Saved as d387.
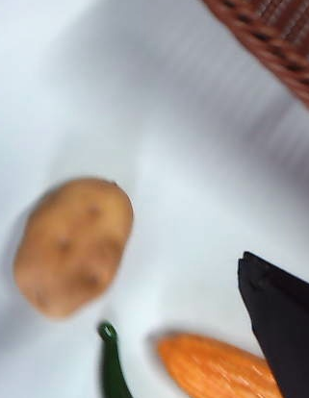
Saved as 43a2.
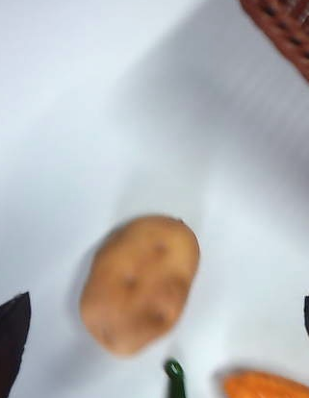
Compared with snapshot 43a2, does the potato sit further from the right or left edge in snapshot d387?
right
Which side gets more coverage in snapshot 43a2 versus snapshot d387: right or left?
left
